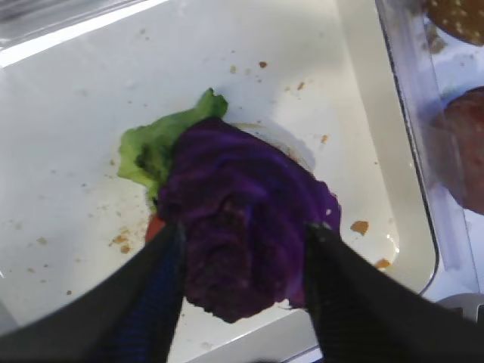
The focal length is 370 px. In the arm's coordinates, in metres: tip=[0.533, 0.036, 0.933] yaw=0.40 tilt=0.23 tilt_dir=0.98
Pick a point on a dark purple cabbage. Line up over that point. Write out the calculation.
Dark purple cabbage: pixel (244, 200)
Spot straight below the gripper: (227, 210)
Offset right in the picture ≈ 0.008 m
Offset up in the picture ≈ 0.003 m
Picture right, in the arm's axes = (cos(yaw), sin(yaw)) = (cos(0.40), sin(0.40)) = (0.921, 0.389)
Picture up, in the arm's axes = (-sin(yaw), cos(yaw)) = (-0.389, 0.921)
Move = offset right × picture right + offset up × picture up = 0.008 × (0.921, 0.389) + 0.003 × (-0.389, 0.921) = (0.006, 0.006) m
Target = tip + move = (0.533, 0.036) + (0.006, 0.006) = (0.539, 0.042) m
Length of the move = √(0.006² + 0.006²) = 0.008 m
Lined up to begin with (within 0.02 m)? 0.008 < 0.02, so yes
